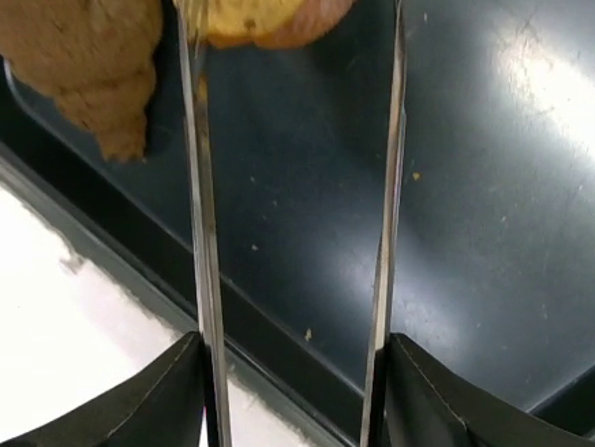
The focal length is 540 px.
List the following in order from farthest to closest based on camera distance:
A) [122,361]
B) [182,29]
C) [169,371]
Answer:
[122,361] > [182,29] > [169,371]

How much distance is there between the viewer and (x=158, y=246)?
271 mm

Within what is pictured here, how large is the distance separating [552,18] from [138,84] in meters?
0.17

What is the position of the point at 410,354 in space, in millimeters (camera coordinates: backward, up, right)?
(-119, -30, 25)

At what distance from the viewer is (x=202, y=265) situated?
269mm

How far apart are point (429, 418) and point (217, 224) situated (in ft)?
0.62

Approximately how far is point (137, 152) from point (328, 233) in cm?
9.6

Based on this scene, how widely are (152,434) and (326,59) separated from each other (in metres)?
0.18

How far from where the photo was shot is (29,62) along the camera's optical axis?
0.22 metres

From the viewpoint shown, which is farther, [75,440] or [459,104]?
[459,104]

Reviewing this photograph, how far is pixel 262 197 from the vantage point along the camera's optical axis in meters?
0.26

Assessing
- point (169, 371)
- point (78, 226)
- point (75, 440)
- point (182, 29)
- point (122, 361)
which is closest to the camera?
point (75, 440)

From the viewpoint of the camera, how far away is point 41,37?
0.687 feet

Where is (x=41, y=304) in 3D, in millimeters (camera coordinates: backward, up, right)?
(-302, -46, -145)

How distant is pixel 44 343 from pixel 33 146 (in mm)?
115

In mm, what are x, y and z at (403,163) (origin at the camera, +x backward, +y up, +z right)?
(-235, 26, 46)

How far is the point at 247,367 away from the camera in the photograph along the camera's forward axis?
0.881 feet

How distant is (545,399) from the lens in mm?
244

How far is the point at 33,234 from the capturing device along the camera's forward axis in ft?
0.95

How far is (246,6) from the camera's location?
0.682ft

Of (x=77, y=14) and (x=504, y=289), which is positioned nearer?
(x=77, y=14)

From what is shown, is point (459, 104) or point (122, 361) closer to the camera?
point (459, 104)

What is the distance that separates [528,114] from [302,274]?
0.12m
